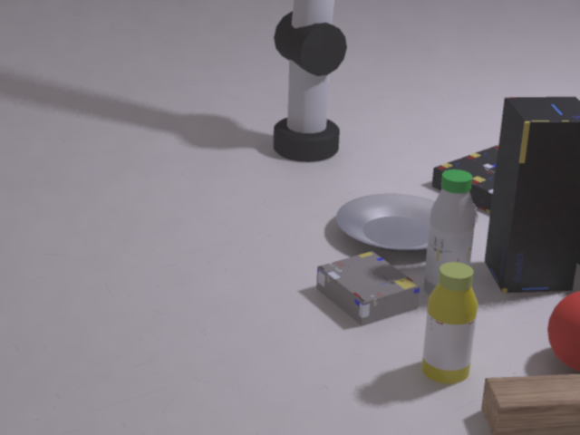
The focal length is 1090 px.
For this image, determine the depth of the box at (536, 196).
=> 43.4 in
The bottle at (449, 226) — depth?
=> 43.2 in
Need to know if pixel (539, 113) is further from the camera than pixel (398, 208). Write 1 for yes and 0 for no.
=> 0
